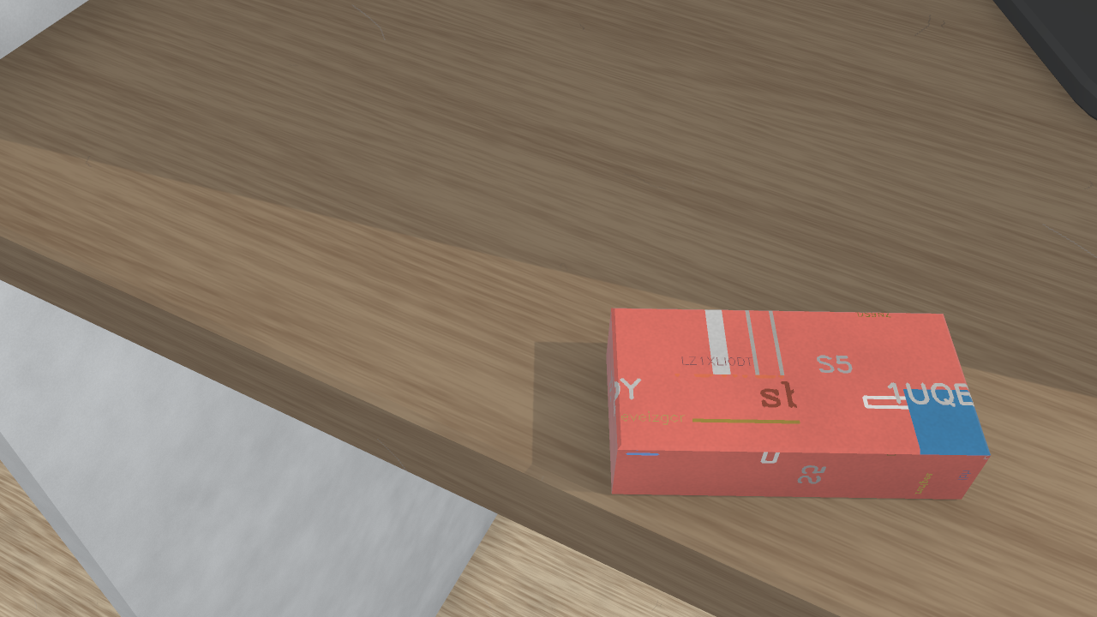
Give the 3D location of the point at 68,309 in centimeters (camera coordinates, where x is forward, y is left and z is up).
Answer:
(29.2, 14.4, 0.0)

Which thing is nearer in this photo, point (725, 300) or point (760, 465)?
point (760, 465)

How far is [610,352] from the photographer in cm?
23.4

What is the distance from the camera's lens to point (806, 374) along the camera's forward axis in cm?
22.2

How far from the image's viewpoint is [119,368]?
1.439 feet

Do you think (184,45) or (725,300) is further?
(184,45)

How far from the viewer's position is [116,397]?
1.455 feet

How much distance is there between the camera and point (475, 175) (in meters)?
0.294

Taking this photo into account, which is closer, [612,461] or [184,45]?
[612,461]

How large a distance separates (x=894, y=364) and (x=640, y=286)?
7.1 centimetres

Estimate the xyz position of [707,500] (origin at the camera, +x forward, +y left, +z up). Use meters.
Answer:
(0.223, -0.036, -0.044)

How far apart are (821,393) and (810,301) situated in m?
0.051

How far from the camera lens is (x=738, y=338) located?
0.228 meters

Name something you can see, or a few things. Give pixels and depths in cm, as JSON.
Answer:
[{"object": "box", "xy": [788, 404], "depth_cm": 21.6}]

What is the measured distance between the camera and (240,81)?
322 millimetres

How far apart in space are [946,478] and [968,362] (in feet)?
0.151

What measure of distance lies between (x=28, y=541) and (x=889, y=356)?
1.121 m

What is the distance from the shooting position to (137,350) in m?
0.445
